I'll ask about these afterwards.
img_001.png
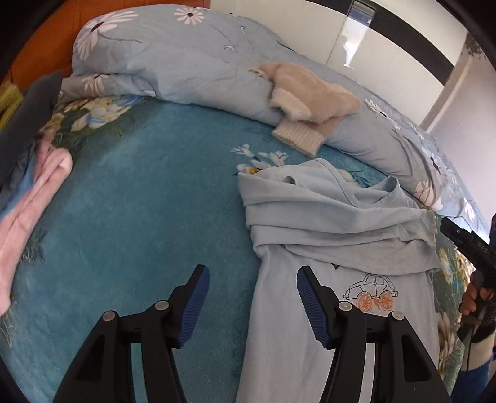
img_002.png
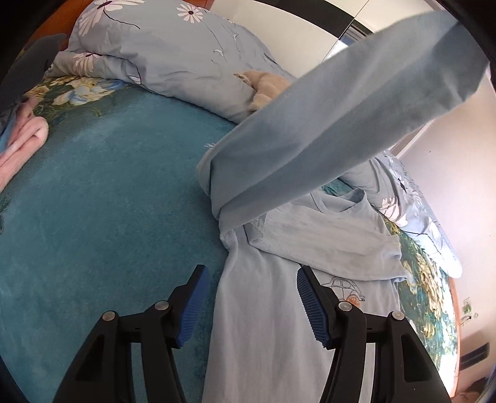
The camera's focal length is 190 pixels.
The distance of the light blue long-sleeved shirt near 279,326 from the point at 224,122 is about 33 cm.
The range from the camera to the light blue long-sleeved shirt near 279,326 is 15 cm.
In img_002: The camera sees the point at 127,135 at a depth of 21 cm.
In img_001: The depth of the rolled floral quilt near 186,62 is 28 cm.
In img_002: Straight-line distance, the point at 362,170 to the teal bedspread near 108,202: 48 cm.
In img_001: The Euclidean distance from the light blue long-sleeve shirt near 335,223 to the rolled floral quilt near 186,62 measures 41 cm.
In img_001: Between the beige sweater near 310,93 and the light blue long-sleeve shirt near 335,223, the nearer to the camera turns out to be the light blue long-sleeve shirt.
